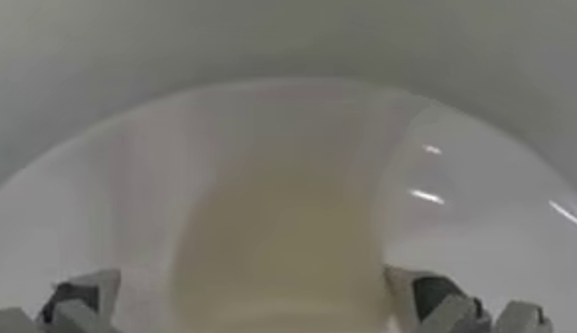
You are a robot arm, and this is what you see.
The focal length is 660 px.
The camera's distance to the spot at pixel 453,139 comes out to 250 millimetres.
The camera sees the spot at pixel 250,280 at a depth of 261 millimetres.
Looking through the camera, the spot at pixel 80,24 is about 229 millimetres away.
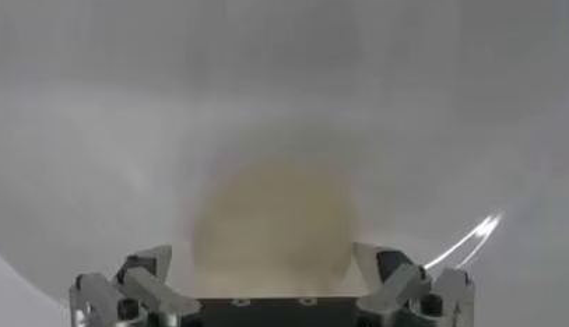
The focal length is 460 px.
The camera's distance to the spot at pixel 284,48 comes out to 226 millimetres.
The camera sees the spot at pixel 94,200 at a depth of 226 millimetres.
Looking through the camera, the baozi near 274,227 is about 241 millimetres away.
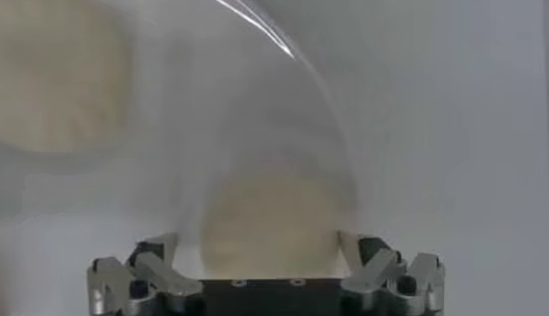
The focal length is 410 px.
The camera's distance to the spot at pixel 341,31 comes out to 269 millimetres.
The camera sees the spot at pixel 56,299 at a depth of 211 millimetres.
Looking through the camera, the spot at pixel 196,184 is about 243 millimetres away.
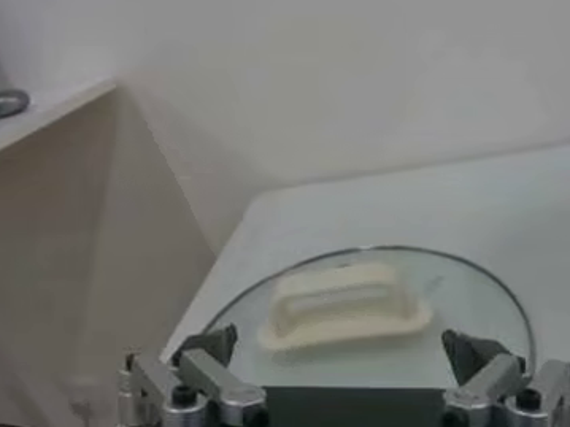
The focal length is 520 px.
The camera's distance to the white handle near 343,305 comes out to 396 millimetres.
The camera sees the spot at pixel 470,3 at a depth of 606 millimetres.
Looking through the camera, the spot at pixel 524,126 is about 650 millimetres away.
